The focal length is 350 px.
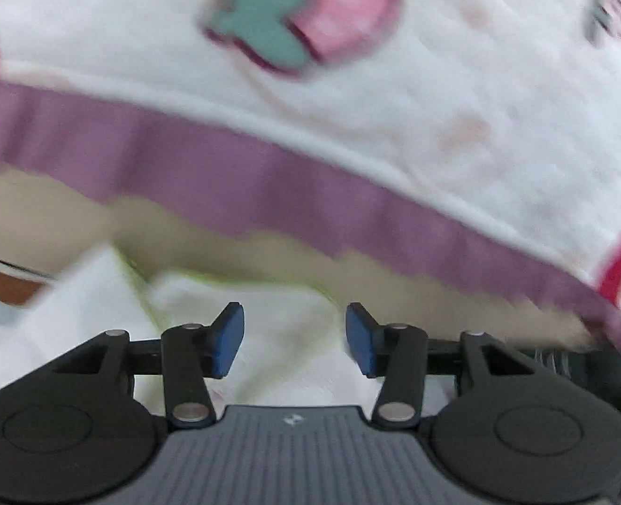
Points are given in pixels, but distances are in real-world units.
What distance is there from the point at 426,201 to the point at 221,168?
0.117 meters

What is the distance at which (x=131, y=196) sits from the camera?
0.498 feet

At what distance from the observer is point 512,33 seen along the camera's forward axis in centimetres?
13.8

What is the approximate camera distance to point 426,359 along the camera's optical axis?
3.39 inches

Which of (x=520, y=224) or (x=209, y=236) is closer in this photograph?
(x=209, y=236)

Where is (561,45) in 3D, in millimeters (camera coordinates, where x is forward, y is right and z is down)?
(144, 156, -124)

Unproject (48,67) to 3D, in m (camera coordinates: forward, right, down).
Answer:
(0.102, -0.110, -0.079)

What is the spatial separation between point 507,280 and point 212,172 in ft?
0.821

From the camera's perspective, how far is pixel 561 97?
167 millimetres

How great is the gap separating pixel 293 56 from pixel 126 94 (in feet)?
0.239

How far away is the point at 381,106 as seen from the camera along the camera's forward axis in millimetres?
155

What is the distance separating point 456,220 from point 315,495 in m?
0.200

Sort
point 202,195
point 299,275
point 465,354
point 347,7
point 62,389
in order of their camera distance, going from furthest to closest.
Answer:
point 299,275, point 202,195, point 347,7, point 465,354, point 62,389

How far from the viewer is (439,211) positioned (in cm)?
20.4

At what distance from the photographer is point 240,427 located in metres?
0.059

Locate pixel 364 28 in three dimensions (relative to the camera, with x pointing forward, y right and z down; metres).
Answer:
(0.129, 0.025, -0.097)

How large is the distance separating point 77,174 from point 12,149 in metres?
0.040

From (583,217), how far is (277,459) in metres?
0.316

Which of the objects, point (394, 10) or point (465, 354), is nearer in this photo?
point (465, 354)

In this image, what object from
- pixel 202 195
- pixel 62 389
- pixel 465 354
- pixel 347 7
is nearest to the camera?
pixel 62 389

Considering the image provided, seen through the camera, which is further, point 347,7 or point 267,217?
point 267,217

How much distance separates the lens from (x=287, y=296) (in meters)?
0.213

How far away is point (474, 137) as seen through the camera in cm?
17.6
